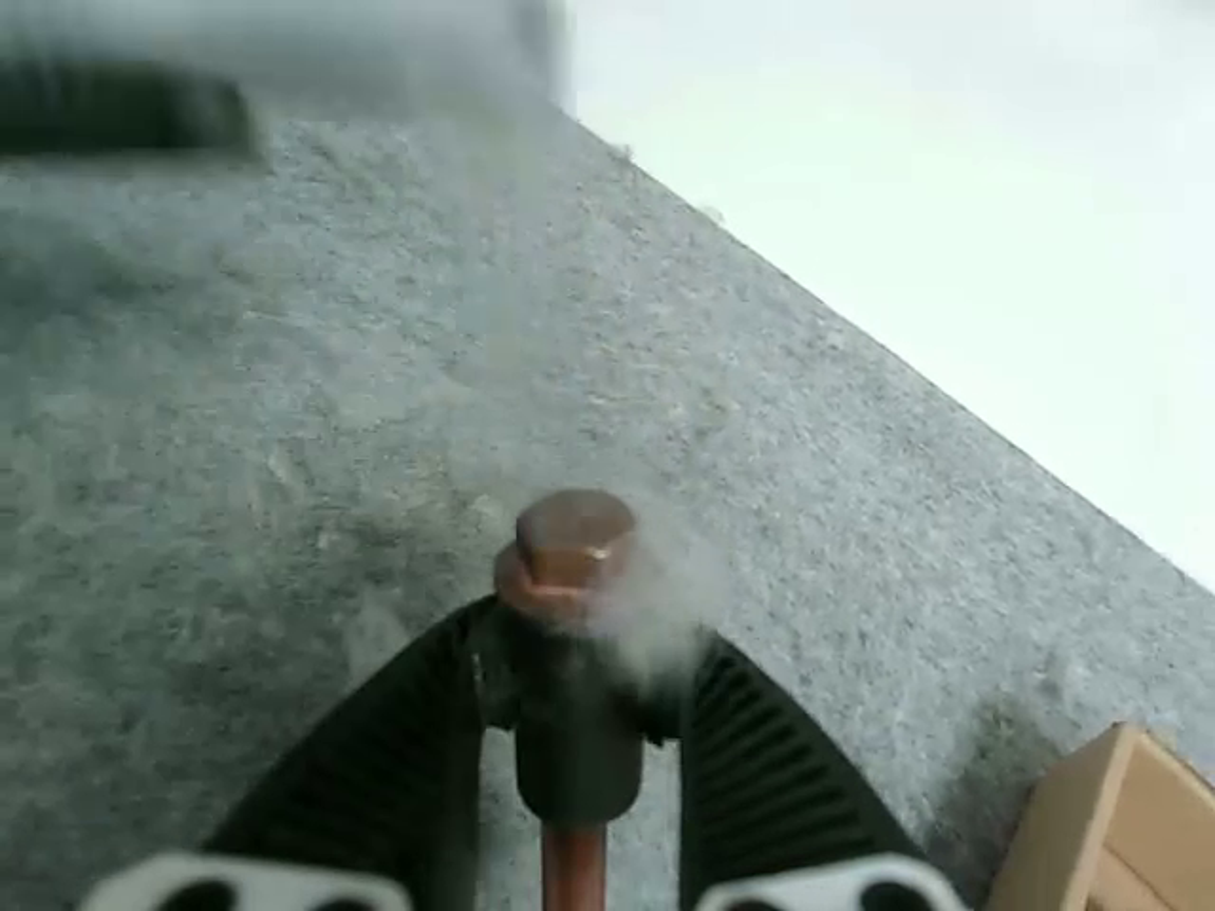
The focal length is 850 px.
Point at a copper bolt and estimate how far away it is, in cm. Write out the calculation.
Location: (572, 545)
Edge pixels: (518, 527), (613, 578)
Apparent size = sqrt((613 - 518)^2 + (578 - 527)^2) = 108 px
Actual size: about 1.5 cm
Distance = focal length * actual size / apparent size = 850 * 1.5 / 108 = 11.8 cm
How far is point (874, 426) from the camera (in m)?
0.394
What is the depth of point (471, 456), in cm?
27.5
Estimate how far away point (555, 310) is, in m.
0.351
